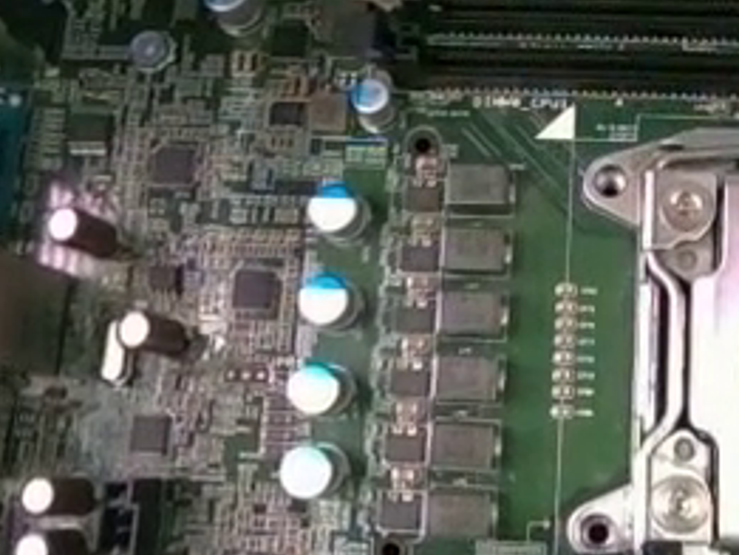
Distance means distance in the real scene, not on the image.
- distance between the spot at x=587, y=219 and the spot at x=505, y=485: 1.8 inches.
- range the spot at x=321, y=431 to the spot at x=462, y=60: 2.6 inches.
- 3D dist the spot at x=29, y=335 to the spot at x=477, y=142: 3.1 inches.
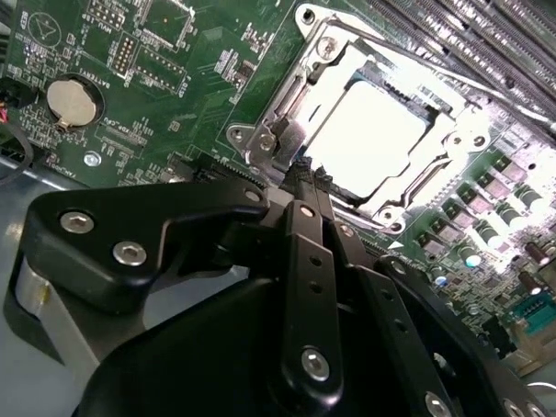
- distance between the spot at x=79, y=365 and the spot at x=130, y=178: 4.9 inches.
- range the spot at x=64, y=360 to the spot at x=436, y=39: 6.2 inches.
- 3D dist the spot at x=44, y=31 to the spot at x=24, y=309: 4.7 inches.
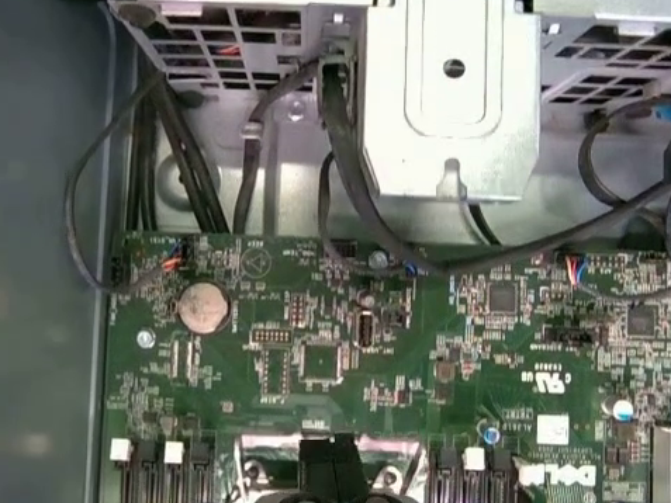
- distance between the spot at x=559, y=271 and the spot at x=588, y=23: 4.3 inches.
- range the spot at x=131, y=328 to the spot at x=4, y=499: 3.3 inches.
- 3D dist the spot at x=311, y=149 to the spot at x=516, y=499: 6.5 inches.
